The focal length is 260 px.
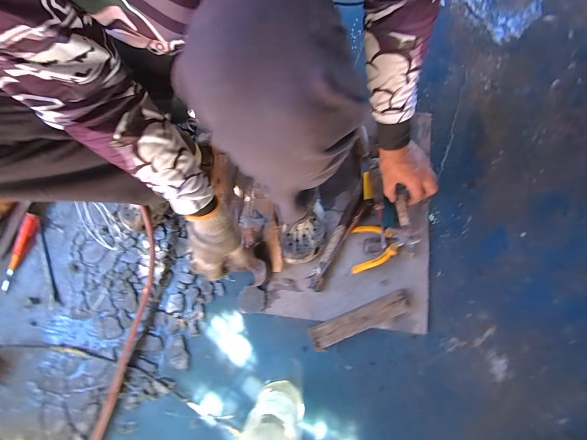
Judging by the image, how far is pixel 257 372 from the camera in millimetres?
593

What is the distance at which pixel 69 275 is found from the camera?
2.127 feet

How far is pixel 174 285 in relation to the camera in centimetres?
62.5

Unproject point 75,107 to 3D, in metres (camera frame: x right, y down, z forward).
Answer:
(-0.220, -0.113, 0.267)

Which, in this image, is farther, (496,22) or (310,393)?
(496,22)

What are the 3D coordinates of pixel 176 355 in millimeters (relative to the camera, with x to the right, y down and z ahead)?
(-263, 306, 597)

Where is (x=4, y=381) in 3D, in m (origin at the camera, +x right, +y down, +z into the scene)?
(-0.666, 0.373, 0.611)

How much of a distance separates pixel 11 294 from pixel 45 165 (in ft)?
1.720

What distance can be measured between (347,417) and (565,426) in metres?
0.464

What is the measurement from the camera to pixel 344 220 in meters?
0.615

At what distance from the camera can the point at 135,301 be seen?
2.061 ft

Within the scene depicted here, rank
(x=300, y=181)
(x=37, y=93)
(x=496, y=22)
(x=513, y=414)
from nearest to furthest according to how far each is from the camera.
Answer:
(x=300, y=181) < (x=37, y=93) < (x=513, y=414) < (x=496, y=22)

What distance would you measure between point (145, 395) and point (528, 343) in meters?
0.861

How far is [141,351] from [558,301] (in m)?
0.962

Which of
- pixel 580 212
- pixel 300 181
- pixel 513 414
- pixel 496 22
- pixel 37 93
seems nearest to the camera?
pixel 300 181

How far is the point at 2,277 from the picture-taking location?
2.150 feet

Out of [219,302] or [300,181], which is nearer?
[300,181]

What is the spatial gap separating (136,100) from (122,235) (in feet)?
1.510

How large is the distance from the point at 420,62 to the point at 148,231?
620mm

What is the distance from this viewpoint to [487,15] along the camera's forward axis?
75.6 cm

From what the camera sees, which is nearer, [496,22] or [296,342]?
[296,342]

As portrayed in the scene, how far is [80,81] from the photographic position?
0.248m

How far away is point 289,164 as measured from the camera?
18.0 cm
